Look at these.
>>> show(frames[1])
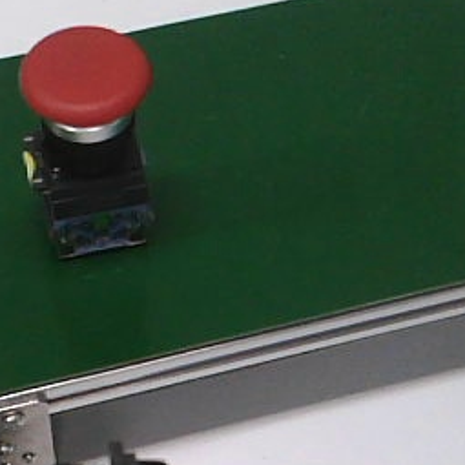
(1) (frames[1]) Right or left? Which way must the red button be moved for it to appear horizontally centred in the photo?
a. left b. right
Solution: b. right
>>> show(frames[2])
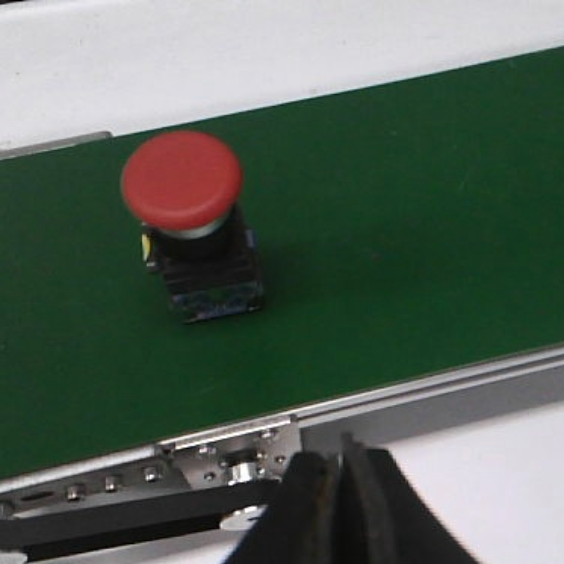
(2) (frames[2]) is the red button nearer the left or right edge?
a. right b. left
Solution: b. left
